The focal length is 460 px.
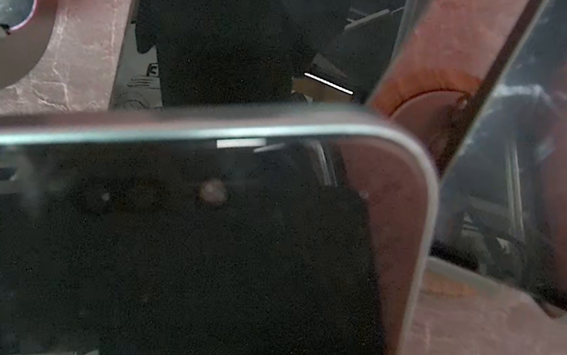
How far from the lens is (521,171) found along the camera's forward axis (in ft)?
0.533

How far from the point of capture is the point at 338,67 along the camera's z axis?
0.442 feet

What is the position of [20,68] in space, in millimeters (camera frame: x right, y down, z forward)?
(-114, -45, 182)

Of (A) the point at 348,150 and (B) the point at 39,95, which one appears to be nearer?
(A) the point at 348,150

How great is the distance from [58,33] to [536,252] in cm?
19.3

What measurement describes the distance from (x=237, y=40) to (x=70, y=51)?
0.104 metres

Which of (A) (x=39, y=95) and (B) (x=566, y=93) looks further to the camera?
(A) (x=39, y=95)

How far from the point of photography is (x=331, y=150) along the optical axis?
0.058 m

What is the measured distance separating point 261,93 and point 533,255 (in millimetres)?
98

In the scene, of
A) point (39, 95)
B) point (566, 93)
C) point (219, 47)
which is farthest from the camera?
point (39, 95)

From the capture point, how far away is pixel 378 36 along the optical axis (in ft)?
0.429

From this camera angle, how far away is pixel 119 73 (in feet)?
0.426

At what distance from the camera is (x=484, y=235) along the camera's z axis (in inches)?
6.63

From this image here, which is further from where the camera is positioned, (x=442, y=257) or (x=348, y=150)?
(x=442, y=257)

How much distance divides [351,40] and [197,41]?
0.131ft

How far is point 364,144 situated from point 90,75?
0.167 m

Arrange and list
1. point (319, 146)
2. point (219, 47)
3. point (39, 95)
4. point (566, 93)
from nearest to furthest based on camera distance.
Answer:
point (319, 146) → point (219, 47) → point (566, 93) → point (39, 95)

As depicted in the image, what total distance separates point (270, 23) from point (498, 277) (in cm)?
10.7

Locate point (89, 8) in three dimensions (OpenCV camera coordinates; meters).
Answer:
(-0.087, -0.072, 0.196)

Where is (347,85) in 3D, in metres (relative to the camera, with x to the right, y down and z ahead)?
(0.016, -0.024, 0.139)

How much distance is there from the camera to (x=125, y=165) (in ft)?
0.168

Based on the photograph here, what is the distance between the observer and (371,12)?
0.127 meters

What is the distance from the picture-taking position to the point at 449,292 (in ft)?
0.725
